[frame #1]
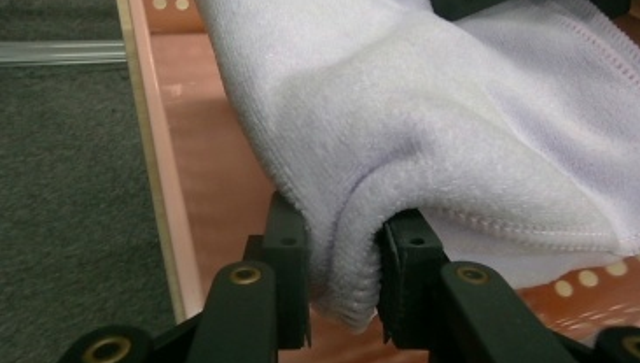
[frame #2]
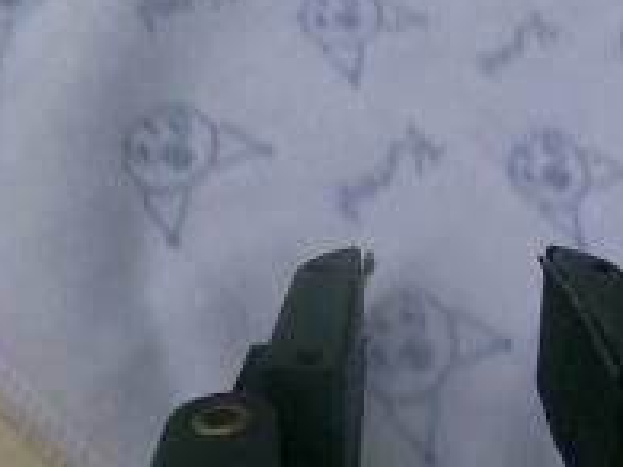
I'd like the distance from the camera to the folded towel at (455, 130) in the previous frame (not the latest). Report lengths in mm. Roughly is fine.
92
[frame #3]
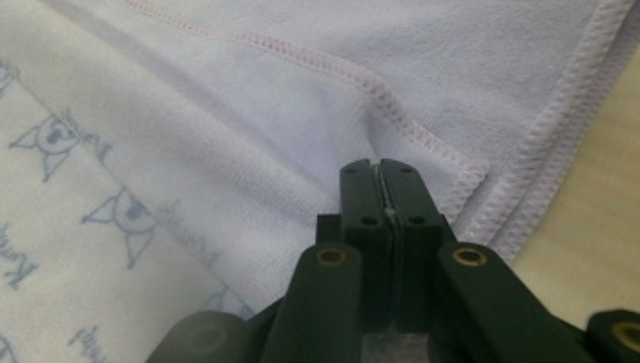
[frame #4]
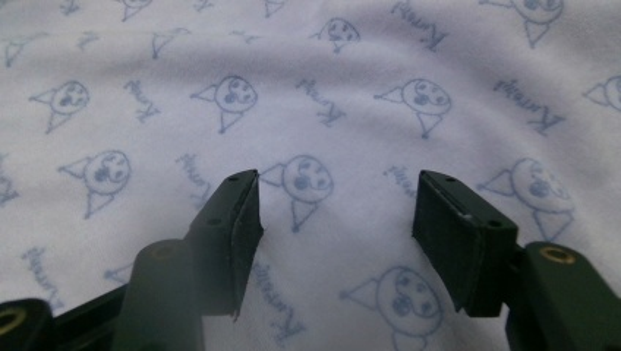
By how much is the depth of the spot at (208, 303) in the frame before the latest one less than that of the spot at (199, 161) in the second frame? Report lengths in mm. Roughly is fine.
31
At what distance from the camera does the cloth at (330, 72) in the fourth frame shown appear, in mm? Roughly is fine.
139
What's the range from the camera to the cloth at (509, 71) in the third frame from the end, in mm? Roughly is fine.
172
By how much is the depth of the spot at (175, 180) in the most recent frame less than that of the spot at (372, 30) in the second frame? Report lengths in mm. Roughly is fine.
51
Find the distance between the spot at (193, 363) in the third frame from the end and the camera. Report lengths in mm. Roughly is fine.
125
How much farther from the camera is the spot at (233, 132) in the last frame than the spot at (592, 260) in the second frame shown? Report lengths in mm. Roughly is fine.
36
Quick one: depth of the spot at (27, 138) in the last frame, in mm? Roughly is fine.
151
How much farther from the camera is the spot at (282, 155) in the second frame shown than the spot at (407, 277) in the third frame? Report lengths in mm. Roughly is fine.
69
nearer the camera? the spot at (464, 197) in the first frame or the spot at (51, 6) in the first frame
spot at (464, 197) in the first frame
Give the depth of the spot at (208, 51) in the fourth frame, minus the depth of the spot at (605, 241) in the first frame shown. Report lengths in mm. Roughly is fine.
47
